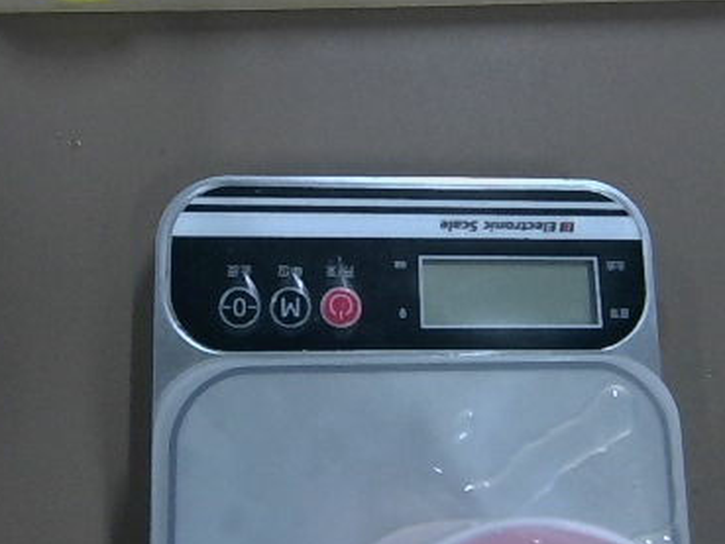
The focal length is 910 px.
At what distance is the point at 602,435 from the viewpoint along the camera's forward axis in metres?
0.254

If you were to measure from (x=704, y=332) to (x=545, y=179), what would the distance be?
0.250 feet

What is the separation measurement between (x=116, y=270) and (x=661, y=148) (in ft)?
0.598

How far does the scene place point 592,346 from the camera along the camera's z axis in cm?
27.3

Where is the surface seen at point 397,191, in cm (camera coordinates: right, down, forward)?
(1.0, -2.4, 27.2)

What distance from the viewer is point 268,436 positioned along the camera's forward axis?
0.783ft

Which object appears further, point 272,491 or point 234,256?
point 234,256

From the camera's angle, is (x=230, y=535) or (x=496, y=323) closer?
(x=230, y=535)

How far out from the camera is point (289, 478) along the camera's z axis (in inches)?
9.35

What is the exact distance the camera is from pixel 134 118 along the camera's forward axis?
0.929 feet

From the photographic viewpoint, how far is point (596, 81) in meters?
0.309

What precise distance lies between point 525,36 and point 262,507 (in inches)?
6.95

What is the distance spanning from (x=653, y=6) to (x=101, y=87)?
188 mm

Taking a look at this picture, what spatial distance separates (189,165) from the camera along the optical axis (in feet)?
0.931

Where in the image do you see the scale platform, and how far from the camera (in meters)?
(281,497), 0.236 meters

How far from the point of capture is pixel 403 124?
29.7 centimetres

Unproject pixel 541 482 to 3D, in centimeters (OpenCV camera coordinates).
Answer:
(4.8, 5.6, 24.8)

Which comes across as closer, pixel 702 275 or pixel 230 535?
pixel 230 535
